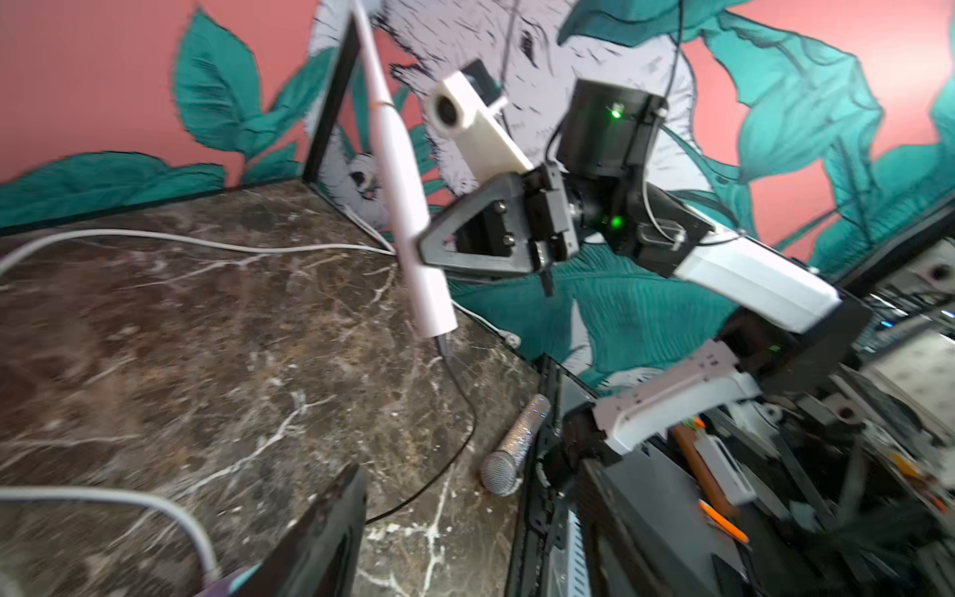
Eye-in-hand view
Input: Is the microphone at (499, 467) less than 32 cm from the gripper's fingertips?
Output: no
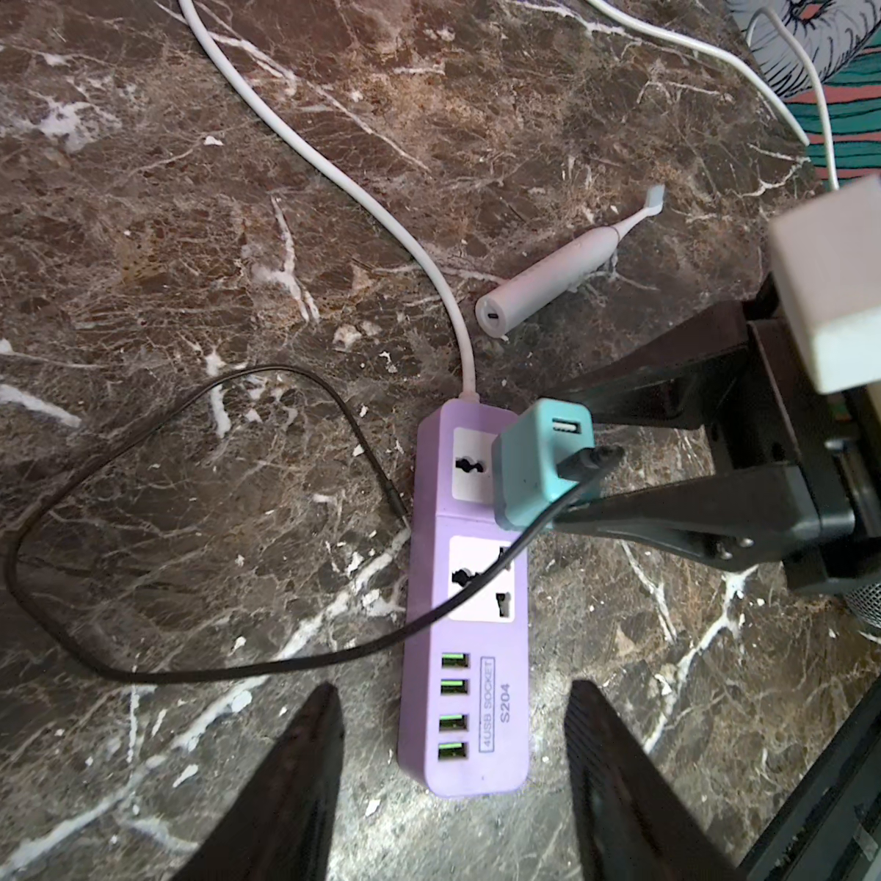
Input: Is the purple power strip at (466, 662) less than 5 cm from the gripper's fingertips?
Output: no
